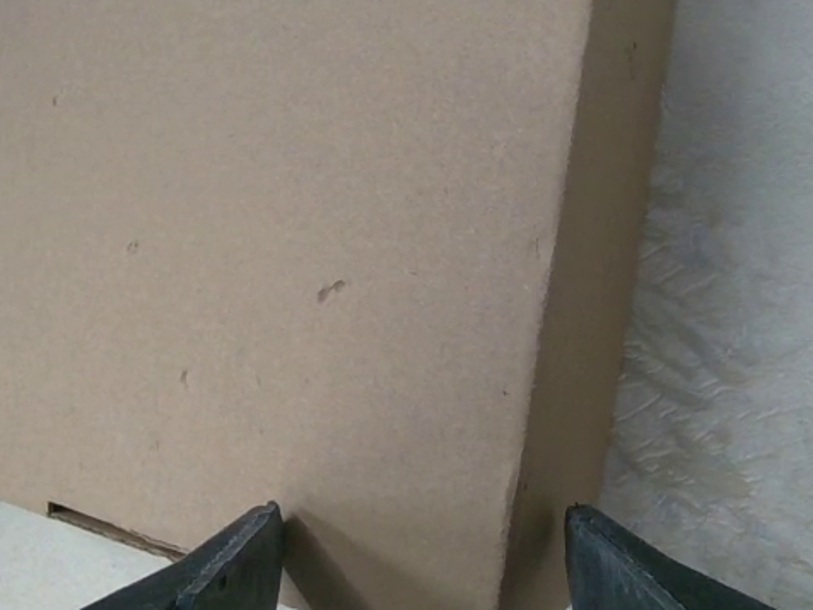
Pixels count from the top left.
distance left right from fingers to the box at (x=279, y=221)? Around 1.2 inches left.
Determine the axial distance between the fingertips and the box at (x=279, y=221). 1.8 inches or so.
